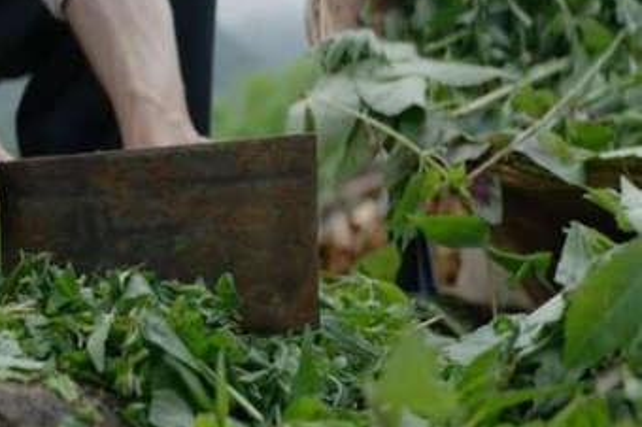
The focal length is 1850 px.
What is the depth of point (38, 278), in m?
1.080
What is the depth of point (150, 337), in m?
0.966
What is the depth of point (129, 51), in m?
1.442
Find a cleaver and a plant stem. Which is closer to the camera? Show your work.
Cleaver: at (178, 218), depth ≈ 108.9 cm
Plant stem: at (554, 110), depth ≈ 138.0 cm
Comparison: 108.9 < 138.0
Answer: cleaver
